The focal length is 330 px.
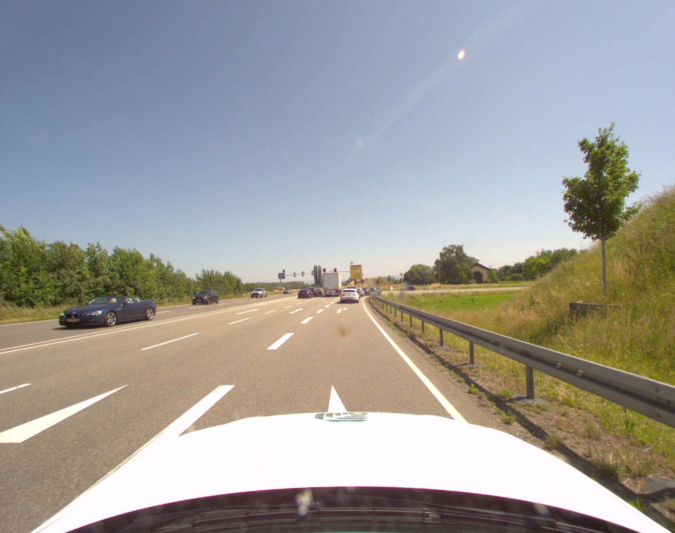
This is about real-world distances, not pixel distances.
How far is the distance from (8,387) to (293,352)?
5010 mm

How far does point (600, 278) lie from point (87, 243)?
36478mm

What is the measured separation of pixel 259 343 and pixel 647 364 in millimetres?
8124

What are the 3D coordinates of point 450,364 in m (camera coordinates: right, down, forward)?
(2.16, 1.87, 6.15)

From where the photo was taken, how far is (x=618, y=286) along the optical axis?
9.35 m

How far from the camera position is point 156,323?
50.0 feet

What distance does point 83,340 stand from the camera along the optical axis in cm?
1009

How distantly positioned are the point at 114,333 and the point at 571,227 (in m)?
15.8

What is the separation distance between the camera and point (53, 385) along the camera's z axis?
5173 mm

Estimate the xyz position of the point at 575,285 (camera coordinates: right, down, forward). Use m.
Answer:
(8.84, 0.73, 12.12)

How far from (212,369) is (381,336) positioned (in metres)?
5.31

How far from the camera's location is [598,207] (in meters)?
9.88

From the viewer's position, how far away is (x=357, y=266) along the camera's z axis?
74832 millimetres

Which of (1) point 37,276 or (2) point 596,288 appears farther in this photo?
(1) point 37,276

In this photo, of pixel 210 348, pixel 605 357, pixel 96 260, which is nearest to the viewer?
pixel 605 357

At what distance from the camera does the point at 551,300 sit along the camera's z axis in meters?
12.5

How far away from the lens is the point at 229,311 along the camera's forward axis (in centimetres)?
2232

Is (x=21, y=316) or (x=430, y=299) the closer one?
(x=21, y=316)

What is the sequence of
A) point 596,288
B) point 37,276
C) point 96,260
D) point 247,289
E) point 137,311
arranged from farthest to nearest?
point 247,289
point 96,260
point 37,276
point 137,311
point 596,288

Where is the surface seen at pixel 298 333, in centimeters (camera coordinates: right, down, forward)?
(-136, 226, 1098)

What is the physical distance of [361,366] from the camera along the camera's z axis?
20.7 ft

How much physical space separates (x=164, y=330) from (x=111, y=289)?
20603 millimetres

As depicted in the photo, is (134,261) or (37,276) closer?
(37,276)
